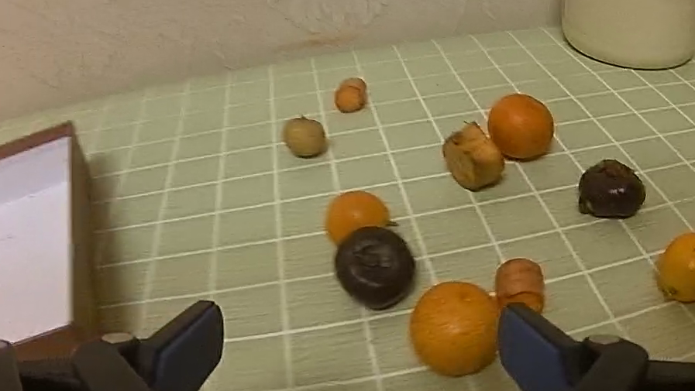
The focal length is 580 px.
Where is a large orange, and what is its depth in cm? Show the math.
Pixel: (452, 328)
Edge pixels: (451, 376), (455, 281)
Span in pixels = sqrt((455 - 451)^2 + (376 - 281)^2) = 95 px
Actual span: about 3.9 cm
Depth = focal length * actual span / span in pixels = 580 * 3.9 / 95 = 23.8 cm
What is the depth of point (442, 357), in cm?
22.0
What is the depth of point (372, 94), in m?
0.448
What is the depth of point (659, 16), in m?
0.417
